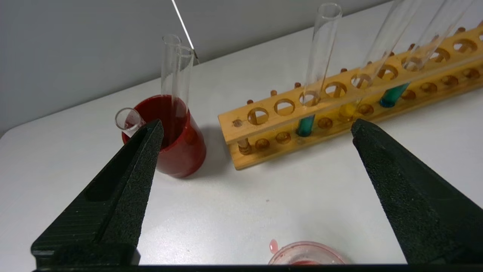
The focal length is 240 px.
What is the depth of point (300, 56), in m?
0.405
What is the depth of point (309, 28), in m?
0.433
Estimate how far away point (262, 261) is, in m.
0.269
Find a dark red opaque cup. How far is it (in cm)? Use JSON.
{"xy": [182, 155], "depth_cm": 28.5}
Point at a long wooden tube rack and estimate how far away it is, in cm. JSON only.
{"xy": [260, 123], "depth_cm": 27.0}
